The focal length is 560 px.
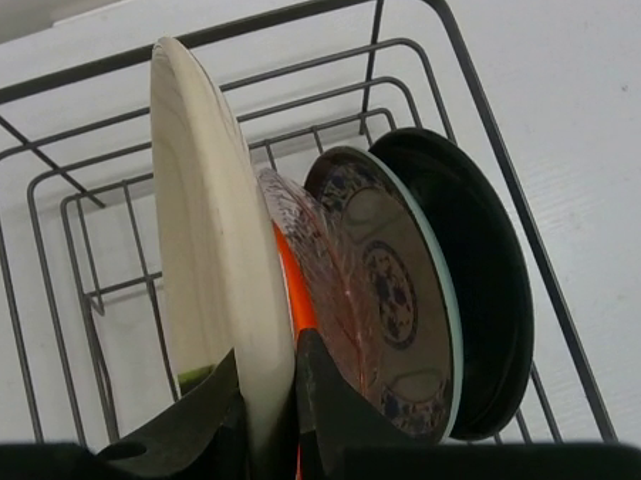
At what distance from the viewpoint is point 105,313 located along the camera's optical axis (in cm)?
34.4

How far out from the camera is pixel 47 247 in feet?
1.163

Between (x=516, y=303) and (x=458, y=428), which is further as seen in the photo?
(x=458, y=428)

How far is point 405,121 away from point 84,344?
249 millimetres

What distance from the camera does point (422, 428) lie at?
24.0cm

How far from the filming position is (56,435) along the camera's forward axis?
0.328 m

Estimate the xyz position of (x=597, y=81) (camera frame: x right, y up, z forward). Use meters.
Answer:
(0.183, 0.105, 0.382)

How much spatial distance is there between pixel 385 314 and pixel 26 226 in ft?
0.791

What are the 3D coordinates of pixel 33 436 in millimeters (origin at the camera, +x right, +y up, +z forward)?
(-174, -119, 327)

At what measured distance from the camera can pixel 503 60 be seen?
384 millimetres

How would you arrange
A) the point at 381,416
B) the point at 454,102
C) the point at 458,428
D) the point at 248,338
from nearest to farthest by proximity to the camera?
the point at 381,416
the point at 248,338
the point at 458,428
the point at 454,102

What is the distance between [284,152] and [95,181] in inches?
4.91

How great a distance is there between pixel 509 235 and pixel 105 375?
0.252 metres

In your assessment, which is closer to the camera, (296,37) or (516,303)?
(516,303)

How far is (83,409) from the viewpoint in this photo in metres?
0.331

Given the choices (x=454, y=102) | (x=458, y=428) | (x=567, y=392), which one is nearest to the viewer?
(x=458, y=428)

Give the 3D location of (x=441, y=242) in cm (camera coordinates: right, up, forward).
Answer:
(4.7, -0.1, 22.2)

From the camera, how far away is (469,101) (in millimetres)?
378

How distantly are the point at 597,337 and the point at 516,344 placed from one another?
0.542 feet

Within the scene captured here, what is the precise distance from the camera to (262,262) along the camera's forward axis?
0.114 metres

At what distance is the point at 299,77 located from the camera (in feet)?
1.244

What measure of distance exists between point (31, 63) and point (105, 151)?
3.38 inches

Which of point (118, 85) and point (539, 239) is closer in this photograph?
point (539, 239)
